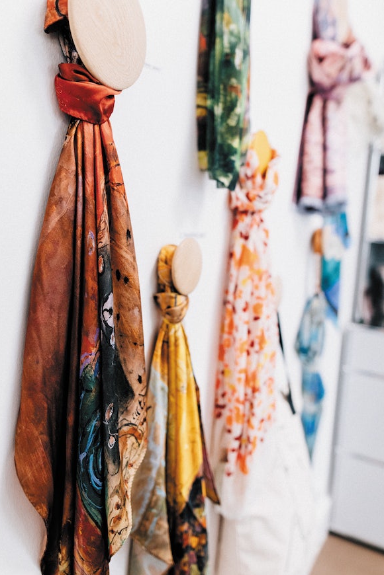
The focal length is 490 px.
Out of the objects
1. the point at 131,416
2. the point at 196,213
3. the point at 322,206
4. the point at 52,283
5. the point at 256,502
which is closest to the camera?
the point at 52,283

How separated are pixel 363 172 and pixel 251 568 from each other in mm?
1556

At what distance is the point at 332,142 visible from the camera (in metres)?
1.48

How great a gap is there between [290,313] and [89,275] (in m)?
1.06

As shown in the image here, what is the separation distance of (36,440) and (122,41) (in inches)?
20.8

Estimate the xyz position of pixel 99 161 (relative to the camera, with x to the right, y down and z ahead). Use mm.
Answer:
(-119, -162, 630)

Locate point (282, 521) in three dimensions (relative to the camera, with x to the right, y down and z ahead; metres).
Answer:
(0.22, 0.57, 1.21)

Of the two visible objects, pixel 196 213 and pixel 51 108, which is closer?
pixel 51 108

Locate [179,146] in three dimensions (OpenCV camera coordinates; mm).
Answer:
(-24, -260, 903)

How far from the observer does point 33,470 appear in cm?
65

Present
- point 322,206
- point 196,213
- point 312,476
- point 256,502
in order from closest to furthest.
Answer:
1. point 196,213
2. point 256,502
3. point 322,206
4. point 312,476

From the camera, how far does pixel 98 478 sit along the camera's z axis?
67 cm

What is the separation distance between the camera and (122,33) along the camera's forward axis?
62 cm

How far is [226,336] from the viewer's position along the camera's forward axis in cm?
113

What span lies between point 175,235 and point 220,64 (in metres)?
0.32

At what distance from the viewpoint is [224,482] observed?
115 centimetres

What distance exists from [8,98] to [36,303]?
9.8 inches

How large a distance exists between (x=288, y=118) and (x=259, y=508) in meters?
1.01

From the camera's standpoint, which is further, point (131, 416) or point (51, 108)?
point (131, 416)

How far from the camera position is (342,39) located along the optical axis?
1.46 meters

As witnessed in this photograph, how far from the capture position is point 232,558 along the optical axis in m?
1.21

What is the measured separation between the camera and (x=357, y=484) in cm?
211

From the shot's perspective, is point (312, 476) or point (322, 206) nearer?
point (322, 206)
